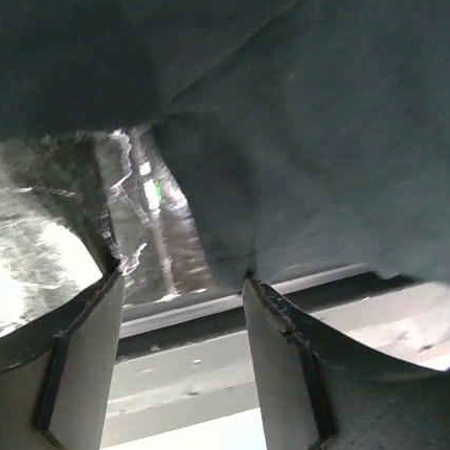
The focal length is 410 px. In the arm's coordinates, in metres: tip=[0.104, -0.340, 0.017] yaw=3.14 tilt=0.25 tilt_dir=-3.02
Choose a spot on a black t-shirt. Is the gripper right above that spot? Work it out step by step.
Black t-shirt: pixel (334, 116)
Where the gripper would land: (178, 270)
Error right in the image ≈ 0.041 m
Error up in the image ≈ 0.065 m
Image right, in the arm's axes = (cos(yaw), sin(yaw)) = (cos(3.14), sin(3.14)) = (-1.000, 0.002)
Image up, in the arm's axes = (-sin(yaw), cos(yaw)) = (-0.002, -1.000)
Move = error right · image right + error up · image up = 0.041 · (-1.000, 0.002) + 0.065 · (-0.002, -1.000) = (-0.041, -0.065) m
Target = tip + move = (0.104, -0.340) + (-0.041, -0.065) = (0.063, -0.405) m
Length of the move = √((-0.041)² + (-0.065)²) = 0.077 m
Lined up (within 0.02 m)? 0.077 ≥ 0.02, so no
